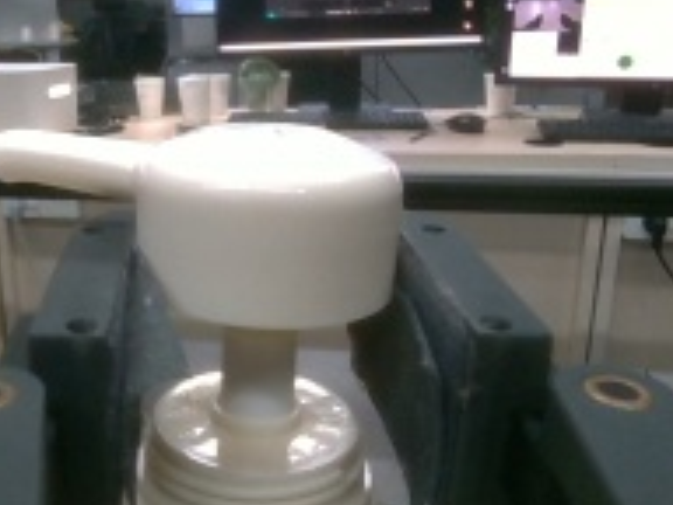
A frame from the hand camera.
**Question:** Checking: how far is the collar at (243, 475) from my camera right now, in inches? Just the number.
**Answer:** 3.4

**Question:** I'm trying to tell which is farther from the camera, pixel (446, 496) or pixel (131, 8).
**Answer:** pixel (131, 8)

**Question:** I need to know if pixel (212, 240) is closer than 2.5 in to the camera. (Y/N)
**Answer:** N.

